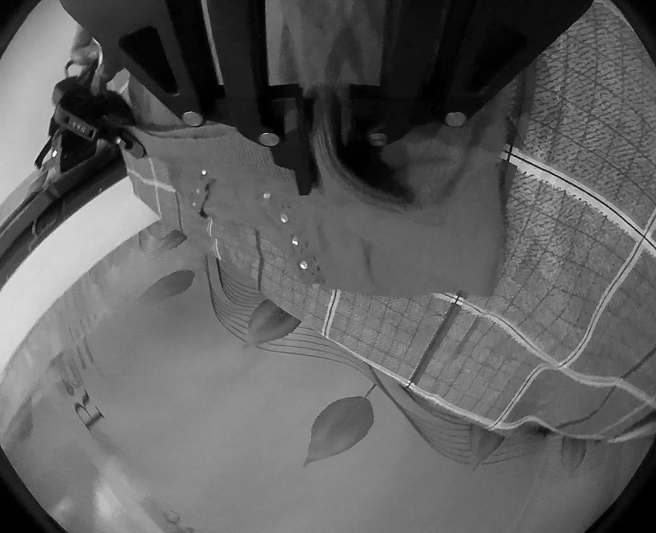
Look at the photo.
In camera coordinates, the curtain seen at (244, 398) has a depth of two hundred twenty-four millimetres.
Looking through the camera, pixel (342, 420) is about two hundred fifteen millimetres away.
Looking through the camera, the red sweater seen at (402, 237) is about one hundred forty-three millimetres away.
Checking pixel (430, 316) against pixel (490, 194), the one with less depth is pixel (490, 194).
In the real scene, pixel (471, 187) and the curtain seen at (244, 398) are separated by two hundred sixty-six millimetres, point to point.
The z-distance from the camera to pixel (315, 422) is two hundred fourteen millimetres.
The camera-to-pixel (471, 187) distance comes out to ninety-nine millimetres.
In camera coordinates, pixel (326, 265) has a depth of two hundred eleven millimetres.
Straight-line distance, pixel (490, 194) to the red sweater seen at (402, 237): fifty-nine millimetres.
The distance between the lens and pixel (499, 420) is one hundred sixty-one millimetres.
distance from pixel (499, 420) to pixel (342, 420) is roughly one hundred fifty-nine millimetres
